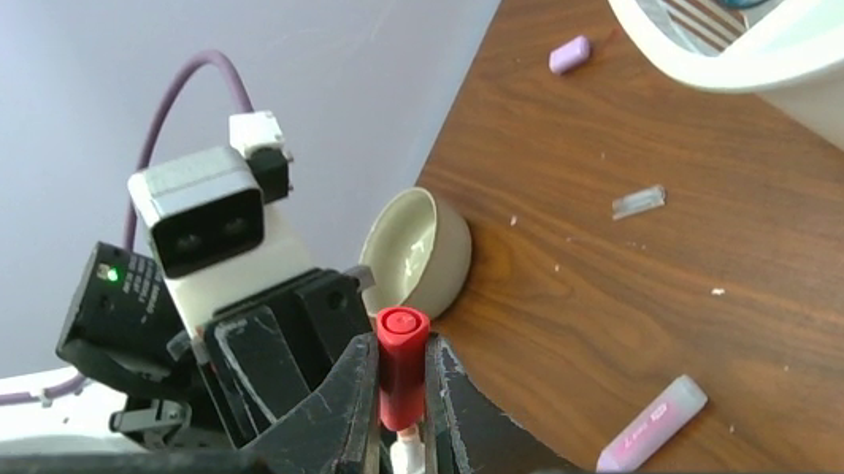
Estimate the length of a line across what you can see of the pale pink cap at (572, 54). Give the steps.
Actual size ≈ 4.2 cm
Opposite edges: (550, 66), (590, 45)
Size in pixels = √((590 − 550)² + (66 − 45)²) = 45 px
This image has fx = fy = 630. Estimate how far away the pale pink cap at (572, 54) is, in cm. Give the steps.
Distance = focal length × actual size / size in pixels = 630 × 4.2 / 45 = 58.8 cm
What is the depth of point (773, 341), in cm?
36.2
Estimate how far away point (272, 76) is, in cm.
71.8
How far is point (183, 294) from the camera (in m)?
0.245
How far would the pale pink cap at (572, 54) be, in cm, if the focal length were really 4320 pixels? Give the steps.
Distance = focal length × actual size / size in pixels = 4320 × 4.2 / 45 = 403.2 cm
